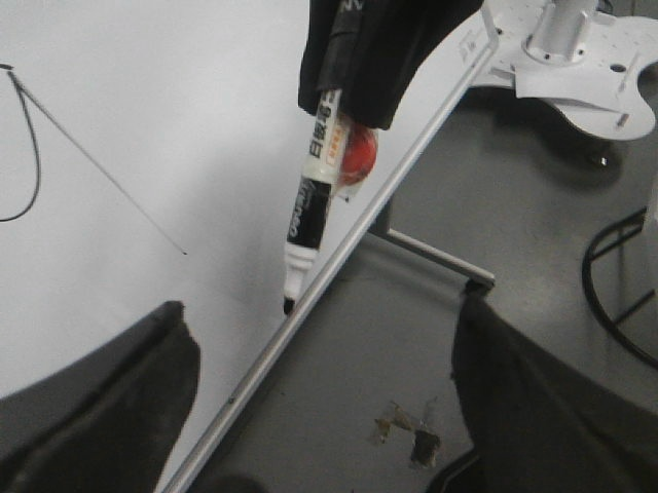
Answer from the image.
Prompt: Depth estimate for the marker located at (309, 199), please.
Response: Estimated at 19.2 cm.

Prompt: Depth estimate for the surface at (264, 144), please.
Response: Estimated at 42.3 cm.

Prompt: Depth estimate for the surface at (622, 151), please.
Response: Estimated at 169.2 cm.

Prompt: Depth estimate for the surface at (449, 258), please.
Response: Estimated at 136.6 cm.

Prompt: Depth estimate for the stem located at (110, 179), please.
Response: Estimated at 33.8 cm.

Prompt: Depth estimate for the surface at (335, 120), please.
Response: Estimated at 19.4 cm.

